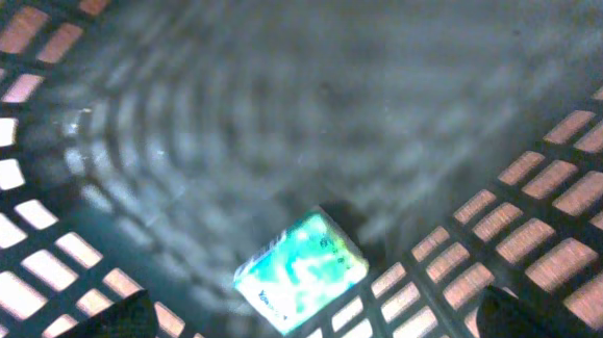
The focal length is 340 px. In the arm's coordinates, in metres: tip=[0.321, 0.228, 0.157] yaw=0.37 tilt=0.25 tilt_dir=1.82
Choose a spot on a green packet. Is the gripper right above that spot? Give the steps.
Green packet: pixel (308, 266)
Spot straight below the gripper: (311, 194)
Gap right in the image ~ -0.001 m
Gap up in the image ~ -0.041 m
Image right, in the arm's axes = (cos(yaw), sin(yaw)) = (cos(0.37), sin(0.37)) = (0.932, 0.362)
Image up, in the arm's axes = (-sin(yaw), cos(yaw)) = (-0.362, 0.932)
Move = gap right * image right + gap up * image up = -0.001 * (0.932, 0.362) + (-0.041) * (-0.362, 0.932) = (0.014, -0.039) m
Target = tip + move = (0.321, 0.228) + (0.014, -0.039) = (0.335, 0.189) m
Distance to move = sqrt(0.014**2 + (-0.039)**2) = 0.041 m
Lined up (within 0.02 m)? 0.041 >= 0.02, so no
